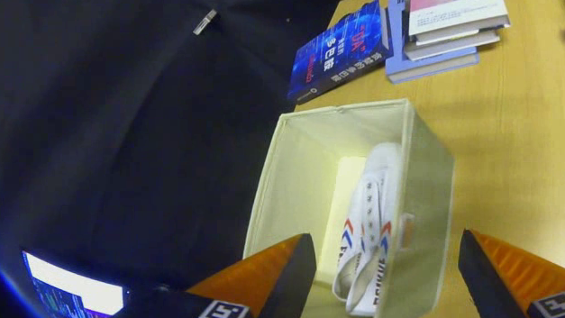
**Could you estimate how far the storage box located at (307, 167) is from the camera (inches)?**
Roughly 17.8 inches from the viewpoint.

**Could you estimate how far the dark blue book located at (339, 49) is from the camera (inches)?**
Roughly 22.5 inches from the viewpoint.

**Could you estimate how far the point at (225, 122) is from the camera (inches)?**
Roughly 40.9 inches from the viewpoint.

